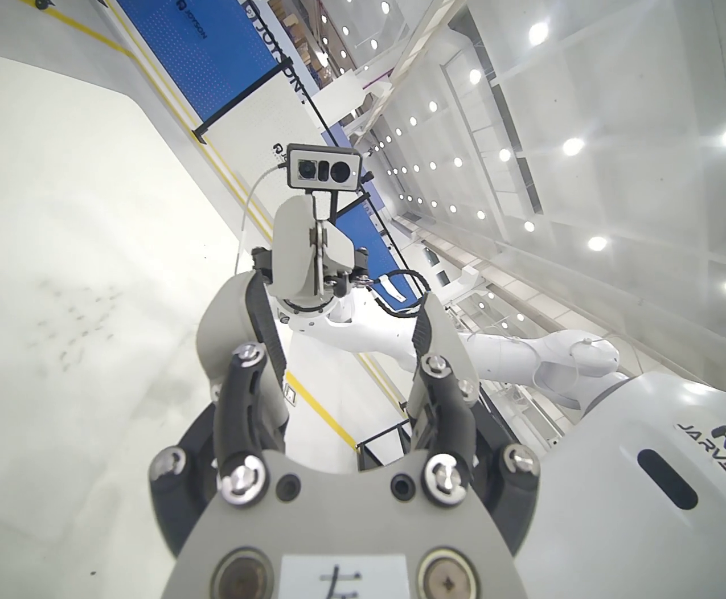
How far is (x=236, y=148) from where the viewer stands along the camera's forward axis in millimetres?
2739

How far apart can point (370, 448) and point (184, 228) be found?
2.656 meters

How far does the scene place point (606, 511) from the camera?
0.294 m

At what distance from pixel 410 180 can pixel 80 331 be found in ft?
27.947

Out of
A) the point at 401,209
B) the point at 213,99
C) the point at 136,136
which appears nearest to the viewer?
the point at 136,136

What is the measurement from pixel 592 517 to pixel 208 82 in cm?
362.0

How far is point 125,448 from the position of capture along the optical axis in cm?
21.5

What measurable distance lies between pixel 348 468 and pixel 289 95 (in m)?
3.372

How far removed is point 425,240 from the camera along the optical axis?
7.367 meters

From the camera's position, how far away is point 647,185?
13.477 ft

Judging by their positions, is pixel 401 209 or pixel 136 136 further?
pixel 401 209

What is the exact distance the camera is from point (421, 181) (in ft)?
25.602

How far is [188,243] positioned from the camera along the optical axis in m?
0.452

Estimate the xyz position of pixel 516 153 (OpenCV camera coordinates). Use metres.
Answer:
(3.269, -3.114, 5.767)

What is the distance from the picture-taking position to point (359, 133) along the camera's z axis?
7.466 meters

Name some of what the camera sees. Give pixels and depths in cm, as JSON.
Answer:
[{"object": "key", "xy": [322, 250], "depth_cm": 14.3}]

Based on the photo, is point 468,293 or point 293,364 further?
point 468,293

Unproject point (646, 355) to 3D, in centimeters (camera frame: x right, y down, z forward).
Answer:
(528.3, 104.3, 486.4)
